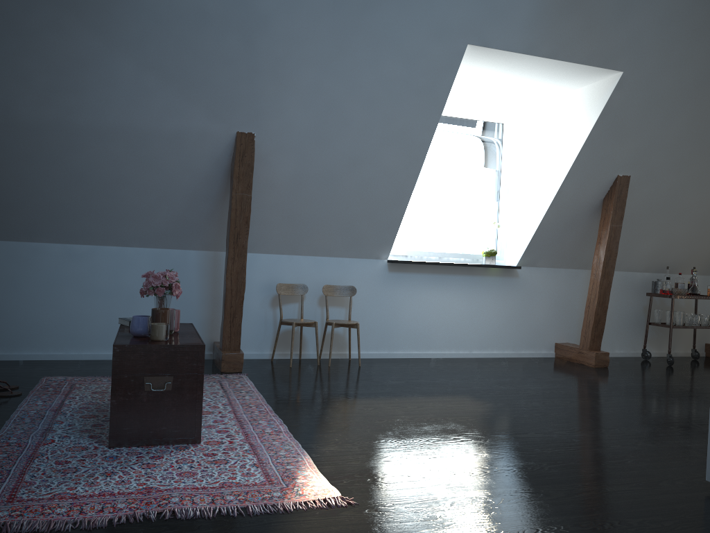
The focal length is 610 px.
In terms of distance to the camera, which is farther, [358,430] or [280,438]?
[358,430]

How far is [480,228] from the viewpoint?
892 inches

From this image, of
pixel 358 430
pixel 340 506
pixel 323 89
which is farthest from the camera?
pixel 323 89

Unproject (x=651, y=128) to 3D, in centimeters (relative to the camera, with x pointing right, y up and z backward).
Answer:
(266, 124, -552)

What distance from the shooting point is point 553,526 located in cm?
226

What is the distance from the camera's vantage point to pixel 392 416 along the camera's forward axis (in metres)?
3.75

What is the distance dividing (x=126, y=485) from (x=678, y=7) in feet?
16.5

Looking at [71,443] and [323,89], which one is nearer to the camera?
[71,443]

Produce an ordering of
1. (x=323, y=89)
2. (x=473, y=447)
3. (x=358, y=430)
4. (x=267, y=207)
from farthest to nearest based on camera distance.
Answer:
(x=267, y=207) → (x=323, y=89) → (x=358, y=430) → (x=473, y=447)

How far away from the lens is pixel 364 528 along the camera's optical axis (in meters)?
2.17

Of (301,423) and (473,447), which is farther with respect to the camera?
(301,423)

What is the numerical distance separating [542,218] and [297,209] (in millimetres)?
2434

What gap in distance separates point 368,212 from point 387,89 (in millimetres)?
1171

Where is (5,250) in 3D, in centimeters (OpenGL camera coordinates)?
(-278, 13, -490)

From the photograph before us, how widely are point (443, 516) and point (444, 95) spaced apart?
135 inches

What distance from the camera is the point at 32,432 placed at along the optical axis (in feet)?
10.1

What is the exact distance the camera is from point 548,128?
235 inches

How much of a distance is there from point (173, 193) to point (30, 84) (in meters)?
1.26

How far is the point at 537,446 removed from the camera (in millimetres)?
3264

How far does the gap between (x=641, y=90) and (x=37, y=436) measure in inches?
201

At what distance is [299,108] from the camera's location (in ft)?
15.3

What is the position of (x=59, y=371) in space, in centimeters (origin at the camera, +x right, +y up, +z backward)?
(-220, -78, -458)

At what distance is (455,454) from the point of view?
3053 mm
